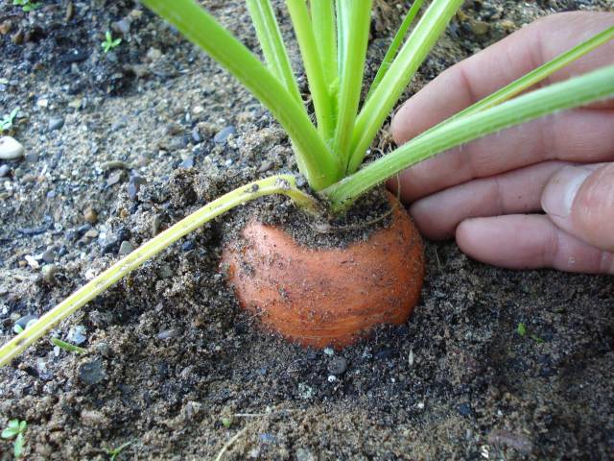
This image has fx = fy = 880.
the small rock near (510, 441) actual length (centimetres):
1.2
